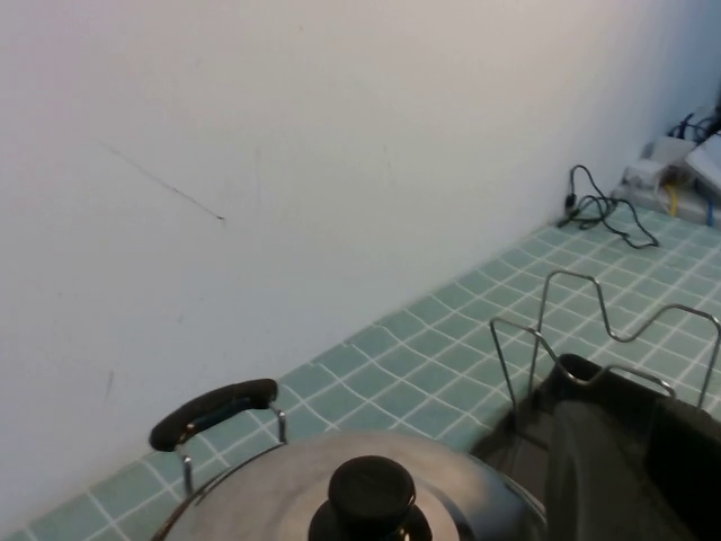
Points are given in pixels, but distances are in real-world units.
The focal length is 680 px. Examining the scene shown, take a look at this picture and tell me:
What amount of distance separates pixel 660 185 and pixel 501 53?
0.497 m

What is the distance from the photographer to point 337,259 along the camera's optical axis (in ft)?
2.220

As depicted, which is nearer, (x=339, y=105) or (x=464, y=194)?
(x=339, y=105)

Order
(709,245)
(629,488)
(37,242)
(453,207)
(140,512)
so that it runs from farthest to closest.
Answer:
(709,245)
(453,207)
(140,512)
(37,242)
(629,488)

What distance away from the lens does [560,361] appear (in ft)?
2.187

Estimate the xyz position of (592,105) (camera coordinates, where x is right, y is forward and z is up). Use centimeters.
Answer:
(32.5, 94.5, 24.1)

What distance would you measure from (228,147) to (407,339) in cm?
31.9

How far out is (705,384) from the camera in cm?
66.4

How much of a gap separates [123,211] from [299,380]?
0.900 ft

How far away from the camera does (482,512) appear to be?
329 mm

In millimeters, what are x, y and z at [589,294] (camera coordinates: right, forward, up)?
(284, 831, -18)

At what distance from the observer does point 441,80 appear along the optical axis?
0.684m

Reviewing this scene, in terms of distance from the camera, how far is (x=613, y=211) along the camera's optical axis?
1049 mm

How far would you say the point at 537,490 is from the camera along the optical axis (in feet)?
1.823

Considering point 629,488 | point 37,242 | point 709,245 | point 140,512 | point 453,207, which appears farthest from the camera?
point 709,245

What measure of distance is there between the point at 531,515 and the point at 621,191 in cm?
87.0

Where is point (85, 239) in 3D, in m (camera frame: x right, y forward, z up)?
(-0.186, 0.471, 0.028)

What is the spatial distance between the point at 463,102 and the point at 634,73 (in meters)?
0.420

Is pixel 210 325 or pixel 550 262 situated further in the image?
pixel 550 262

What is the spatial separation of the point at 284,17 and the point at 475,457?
388 mm

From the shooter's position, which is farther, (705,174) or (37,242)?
(705,174)

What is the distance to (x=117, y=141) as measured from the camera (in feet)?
1.511

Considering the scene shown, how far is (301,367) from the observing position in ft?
2.304
